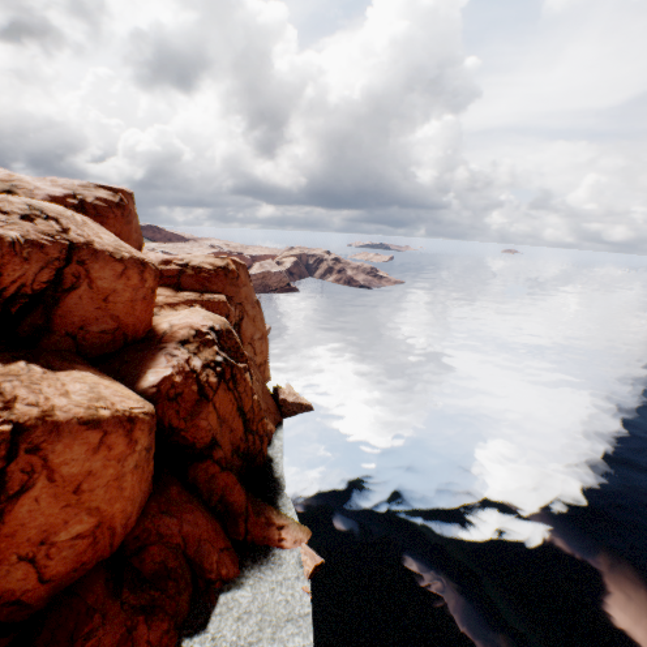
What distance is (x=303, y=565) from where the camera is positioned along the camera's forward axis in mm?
33224

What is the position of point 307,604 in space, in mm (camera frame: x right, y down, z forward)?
(-1235, 19677, 30140)

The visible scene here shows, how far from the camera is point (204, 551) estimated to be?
95.4 feet

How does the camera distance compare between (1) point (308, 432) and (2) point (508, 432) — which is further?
(2) point (508, 432)

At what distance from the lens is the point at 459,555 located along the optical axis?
35.8 m

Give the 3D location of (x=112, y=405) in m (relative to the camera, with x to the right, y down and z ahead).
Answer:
(-13.54, 5.22, 26.30)

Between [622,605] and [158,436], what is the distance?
120 ft

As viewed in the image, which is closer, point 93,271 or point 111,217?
point 93,271

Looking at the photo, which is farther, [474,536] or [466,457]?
[466,457]

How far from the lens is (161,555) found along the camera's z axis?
26.7 metres

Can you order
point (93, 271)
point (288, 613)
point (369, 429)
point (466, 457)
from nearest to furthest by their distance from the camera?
point (288, 613) < point (93, 271) < point (466, 457) < point (369, 429)

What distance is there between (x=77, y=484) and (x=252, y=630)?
46.6 feet

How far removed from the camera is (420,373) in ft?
245

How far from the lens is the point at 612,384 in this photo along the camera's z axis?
76140mm

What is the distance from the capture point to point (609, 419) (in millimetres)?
62499

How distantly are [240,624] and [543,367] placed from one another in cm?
7345

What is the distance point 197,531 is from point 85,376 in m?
13.3

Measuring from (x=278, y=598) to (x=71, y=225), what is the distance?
32.5 meters

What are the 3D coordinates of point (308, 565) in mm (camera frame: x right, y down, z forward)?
(-1258, 18681, 33117)

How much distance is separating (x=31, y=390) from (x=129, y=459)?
7.17 metres

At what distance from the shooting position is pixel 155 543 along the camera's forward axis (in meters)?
27.1

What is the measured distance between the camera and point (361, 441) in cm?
5152

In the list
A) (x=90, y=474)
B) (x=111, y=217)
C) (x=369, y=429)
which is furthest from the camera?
(x=369, y=429)
